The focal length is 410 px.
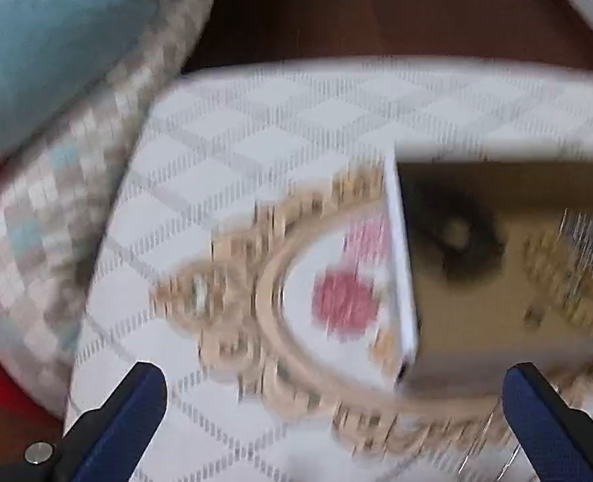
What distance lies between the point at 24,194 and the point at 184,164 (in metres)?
0.157

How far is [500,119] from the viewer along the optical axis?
1.064ft

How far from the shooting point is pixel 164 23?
0.485 m

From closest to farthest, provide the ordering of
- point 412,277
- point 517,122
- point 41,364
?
point 412,277
point 41,364
point 517,122

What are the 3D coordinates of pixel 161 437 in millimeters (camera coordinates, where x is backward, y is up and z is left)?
(-233, -125, 89)

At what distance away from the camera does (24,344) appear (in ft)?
0.926

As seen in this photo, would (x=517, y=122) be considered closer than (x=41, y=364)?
No

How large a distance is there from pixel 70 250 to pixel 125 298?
0.095m

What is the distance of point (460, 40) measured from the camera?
1.082 m

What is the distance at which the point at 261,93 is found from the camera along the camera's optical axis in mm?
375

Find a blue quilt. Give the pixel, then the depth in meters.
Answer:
(14, 24), 0.290 meters

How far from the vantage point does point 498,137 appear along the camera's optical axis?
0.315 m

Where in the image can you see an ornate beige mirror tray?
(262, 299)

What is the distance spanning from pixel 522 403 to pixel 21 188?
40.0cm

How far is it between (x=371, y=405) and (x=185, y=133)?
28.0 centimetres

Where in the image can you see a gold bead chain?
(577, 279)

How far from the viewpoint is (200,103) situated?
38.2cm

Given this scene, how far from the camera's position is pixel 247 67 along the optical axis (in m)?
1.110

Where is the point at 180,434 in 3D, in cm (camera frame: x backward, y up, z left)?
(-23.3, -12.1, 7.5)
